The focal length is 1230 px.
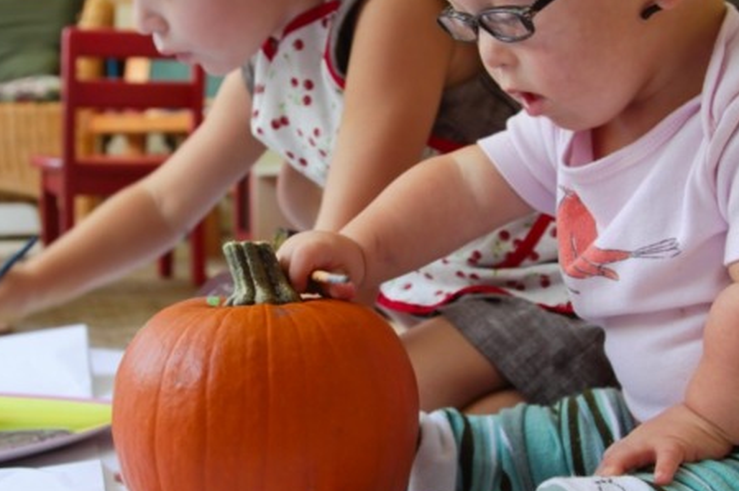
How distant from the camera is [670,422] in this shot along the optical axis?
2.23ft

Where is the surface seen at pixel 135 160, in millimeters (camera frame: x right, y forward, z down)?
(-576, 3005, -210)

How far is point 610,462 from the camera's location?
26.2 inches

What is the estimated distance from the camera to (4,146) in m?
3.63

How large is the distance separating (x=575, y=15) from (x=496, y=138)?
7.3 inches

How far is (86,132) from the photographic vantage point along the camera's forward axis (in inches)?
152

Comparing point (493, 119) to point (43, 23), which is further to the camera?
point (43, 23)

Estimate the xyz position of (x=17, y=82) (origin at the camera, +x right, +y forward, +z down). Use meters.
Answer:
(-1.10, 3.78, -0.51)

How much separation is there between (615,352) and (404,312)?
0.97 ft

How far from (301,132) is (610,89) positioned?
1.53 feet

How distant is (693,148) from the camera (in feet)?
2.31

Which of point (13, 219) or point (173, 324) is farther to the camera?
point (13, 219)

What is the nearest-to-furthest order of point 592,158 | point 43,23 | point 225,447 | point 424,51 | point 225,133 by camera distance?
point 225,447 < point 592,158 < point 424,51 < point 225,133 < point 43,23

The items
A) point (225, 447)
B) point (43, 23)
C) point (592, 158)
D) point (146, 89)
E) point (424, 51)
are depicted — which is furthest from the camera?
point (43, 23)

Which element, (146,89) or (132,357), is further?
(146,89)

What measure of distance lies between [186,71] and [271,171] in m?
1.37

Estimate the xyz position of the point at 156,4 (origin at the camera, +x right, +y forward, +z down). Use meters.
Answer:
(-0.18, 1.01, -0.20)

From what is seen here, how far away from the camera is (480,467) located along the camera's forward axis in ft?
2.56

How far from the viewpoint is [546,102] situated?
2.36 ft

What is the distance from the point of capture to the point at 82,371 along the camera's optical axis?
4.31 ft

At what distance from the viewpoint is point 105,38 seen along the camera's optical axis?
118 inches

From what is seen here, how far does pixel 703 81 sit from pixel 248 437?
329mm

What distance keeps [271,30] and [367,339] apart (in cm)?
48
